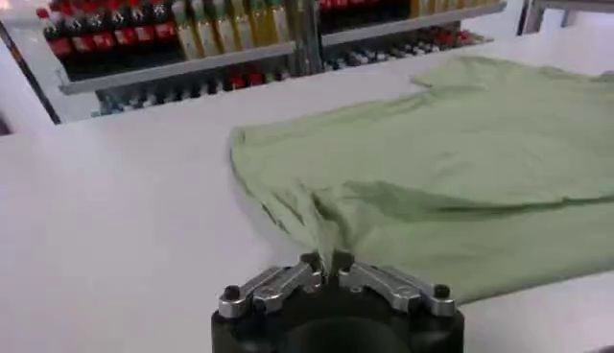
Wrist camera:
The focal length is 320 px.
> Compute the depth of pixel [169, 98] in camera coordinates.
a. 0.875 m b. 1.338 m
b. 1.338 m
> What is the range offset of pixel [234, 20] behind pixel [455, 185]?
a. 1.879 m b. 0.890 m c. 3.963 m d. 0.422 m
b. 0.890 m
> what is distance of pixel [580, 182] to the camera
a. 0.301 m b. 0.147 m
a. 0.301 m
> Find the distance between pixel [126, 31] and the camera.
a. 1.124 m b. 2.329 m c. 0.262 m d. 0.543 m
a. 1.124 m
> Judging by depth only, is pixel [319, 54] nearer to the viewer than pixel [436, 168]?
a. Yes b. No
b. No
> Work out how far pixel [319, 54] is from pixel [580, 182].
a. 0.515 m b. 1.086 m
b. 1.086 m
> Can you measure pixel [455, 185] to pixel [436, 168]?
a. 0.034 m b. 0.018 m
a. 0.034 m
